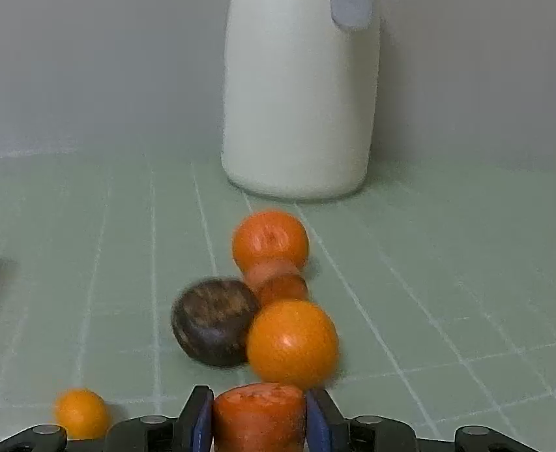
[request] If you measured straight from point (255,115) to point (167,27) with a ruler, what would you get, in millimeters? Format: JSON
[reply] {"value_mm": 142}
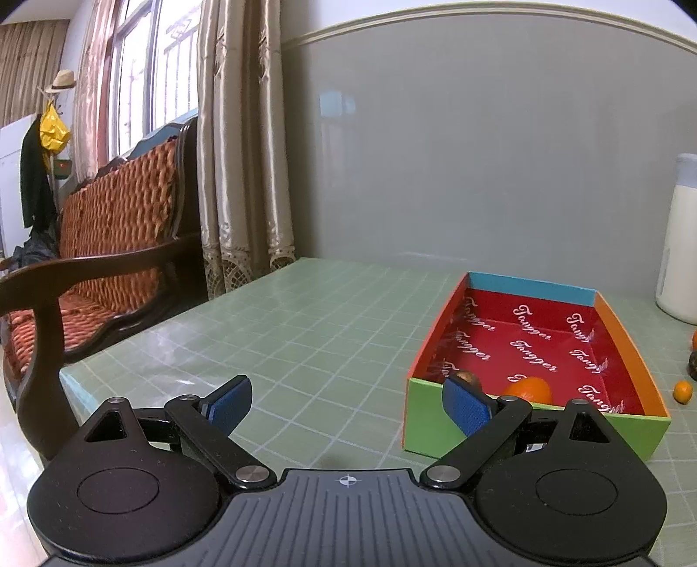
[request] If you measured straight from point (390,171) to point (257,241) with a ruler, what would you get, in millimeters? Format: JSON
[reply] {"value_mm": 316}
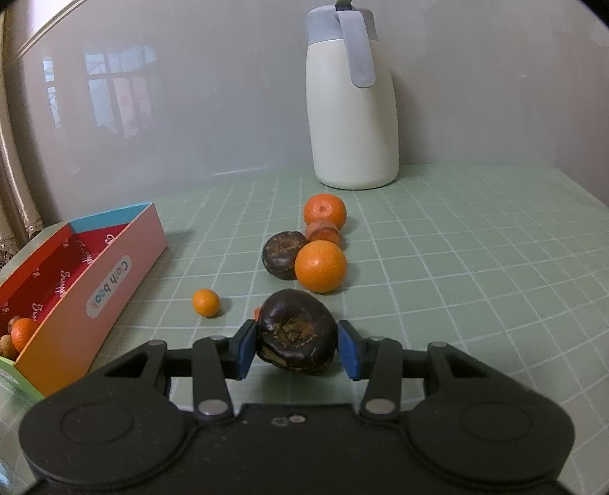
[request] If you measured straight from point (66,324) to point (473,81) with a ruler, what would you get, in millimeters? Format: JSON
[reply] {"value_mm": 622}
